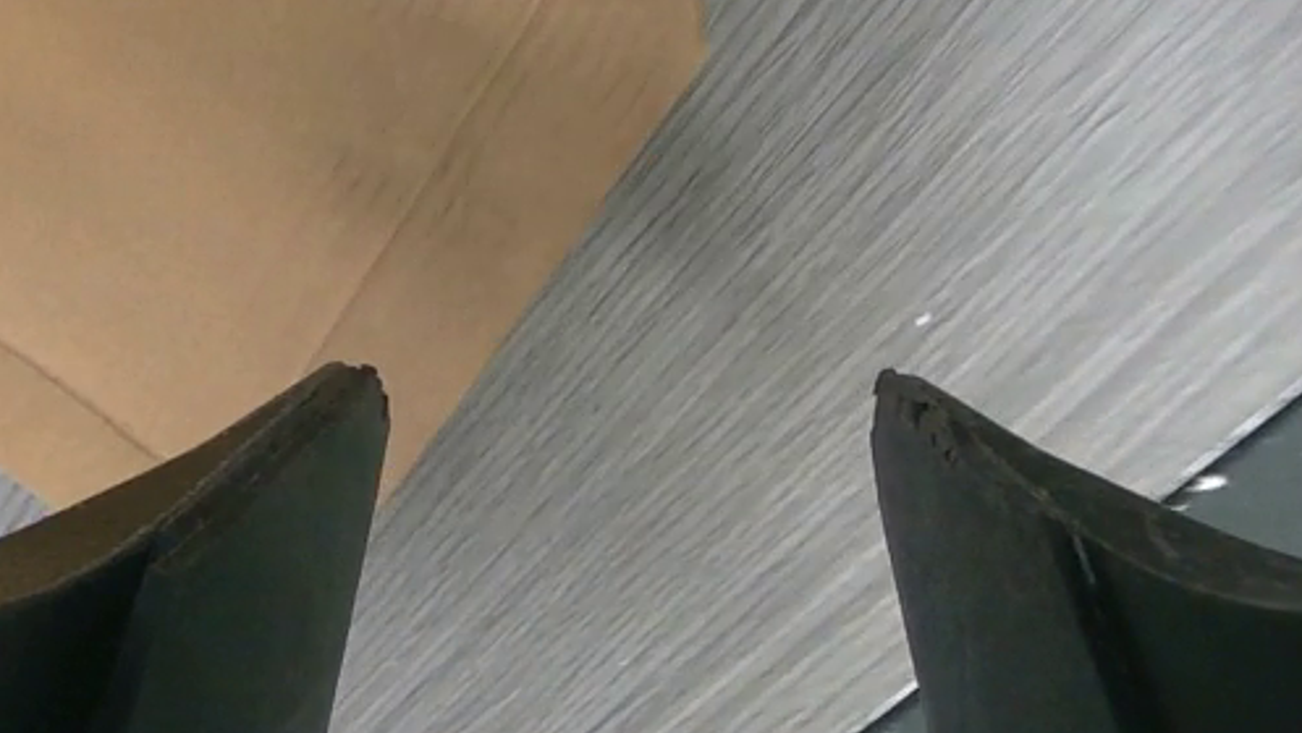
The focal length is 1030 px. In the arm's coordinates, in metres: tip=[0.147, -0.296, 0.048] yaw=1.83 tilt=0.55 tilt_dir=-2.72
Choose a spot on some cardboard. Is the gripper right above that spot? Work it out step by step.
Cardboard: pixel (195, 108)
Where the gripper would land: (647, 303)
Gap right in the image: about -0.077 m
Gap up in the image: about 0.034 m
Image right, in the arm's axes = (cos(yaw), sin(yaw)) = (cos(1.83), sin(1.83)) = (-0.256, 0.967)
Image up, in the arm's axes = (-sin(yaw), cos(yaw)) = (-0.967, -0.256)
Move = gap right * image right + gap up * image up = -0.077 * (-0.256, 0.967) + 0.034 * (-0.967, -0.256) = (-0.013, -0.083) m
Goal = tip + move = (0.147, -0.296) + (-0.013, -0.083) = (0.134, -0.379) m
Length of the move = sqrt((-0.013)^2 + (-0.083)^2) = 0.084 m
Lined up (within 0.02 m)? 0.084 >= 0.02, so no
